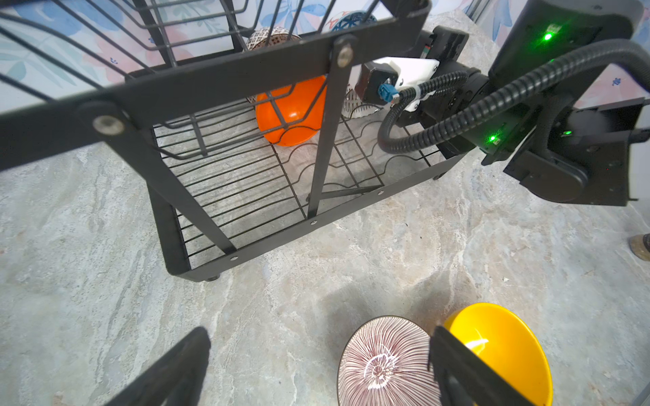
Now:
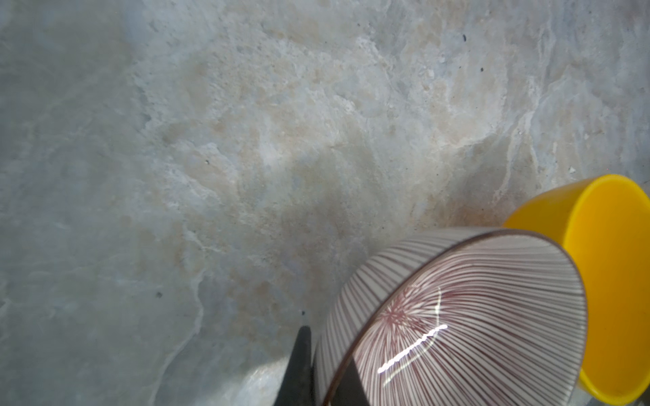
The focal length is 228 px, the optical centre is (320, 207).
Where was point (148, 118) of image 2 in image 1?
[272, 306]
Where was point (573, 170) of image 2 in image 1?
[506, 279]
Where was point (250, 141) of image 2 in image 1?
[308, 307]
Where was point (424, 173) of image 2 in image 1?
[395, 304]
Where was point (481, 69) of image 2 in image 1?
[420, 237]
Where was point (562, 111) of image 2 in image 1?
[486, 243]
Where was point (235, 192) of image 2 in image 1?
[305, 331]
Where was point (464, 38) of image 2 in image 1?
[406, 224]
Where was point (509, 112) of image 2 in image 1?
[445, 255]
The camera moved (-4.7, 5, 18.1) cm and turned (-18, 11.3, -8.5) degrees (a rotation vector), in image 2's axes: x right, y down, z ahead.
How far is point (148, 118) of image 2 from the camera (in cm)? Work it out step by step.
Same point in image 1: (272, 306)
Lens distortion: small, but non-square pixels can throw off triangulation
Estimated depth: about 10.6 cm
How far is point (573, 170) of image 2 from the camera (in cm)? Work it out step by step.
Same point in image 1: (506, 279)
Lens distortion: small
Corrected for the turn = (506, 279) rotated by (18, -11.3, 8.5) degrees = (428, 220)
Parallax in x = 428 - 573 = -145 px
Pixels from centre = 428 - 320 = 108 px
Depth = (focal length * move right - pixels from centre * move ahead) / parallax = (228 * (-4.7) - 108 * 18.1) / (-145) = (-1071.6 - 1954.8) / (-145) = -3026.4 / (-145) = 20.9 cm
